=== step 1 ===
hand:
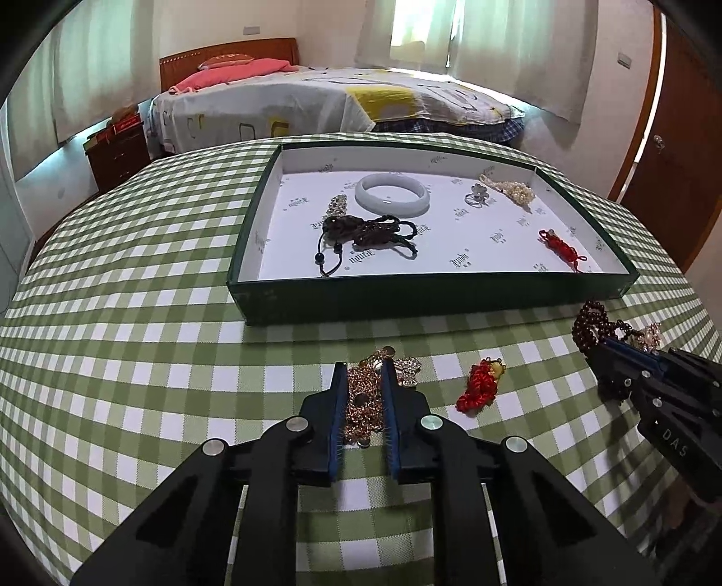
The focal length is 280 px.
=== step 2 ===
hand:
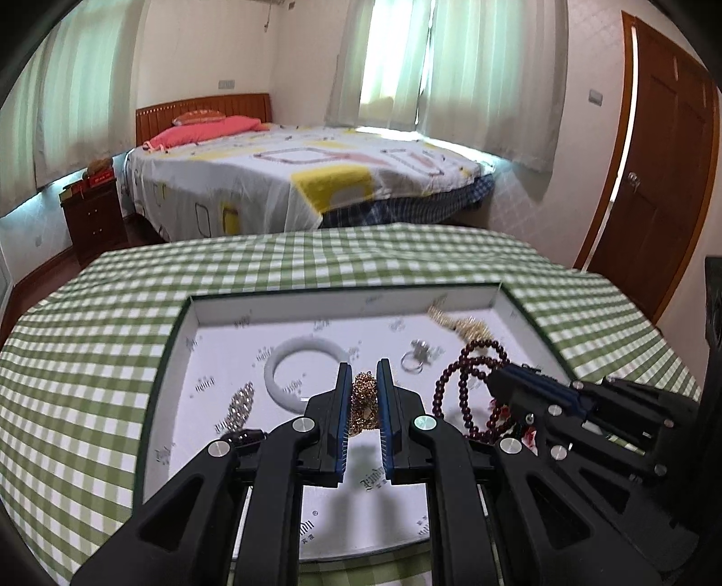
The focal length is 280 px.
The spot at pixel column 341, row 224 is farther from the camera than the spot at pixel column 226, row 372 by 38 centimetres.
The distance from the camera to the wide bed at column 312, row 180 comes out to 48 centimetres.
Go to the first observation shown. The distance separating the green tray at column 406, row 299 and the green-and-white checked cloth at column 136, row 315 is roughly 18 centimetres.
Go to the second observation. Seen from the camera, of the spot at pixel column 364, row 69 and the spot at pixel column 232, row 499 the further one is the spot at pixel column 364, row 69.
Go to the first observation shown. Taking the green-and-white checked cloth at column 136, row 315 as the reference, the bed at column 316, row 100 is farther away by 33 centimetres.
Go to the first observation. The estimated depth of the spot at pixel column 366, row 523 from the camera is 9 centimetres.
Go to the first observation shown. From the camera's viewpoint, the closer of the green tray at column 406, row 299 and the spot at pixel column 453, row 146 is the green tray at column 406, row 299.
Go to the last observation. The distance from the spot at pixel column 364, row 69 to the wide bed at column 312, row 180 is 170 centimetres.
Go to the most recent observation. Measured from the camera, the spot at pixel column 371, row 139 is 128 centimetres away.
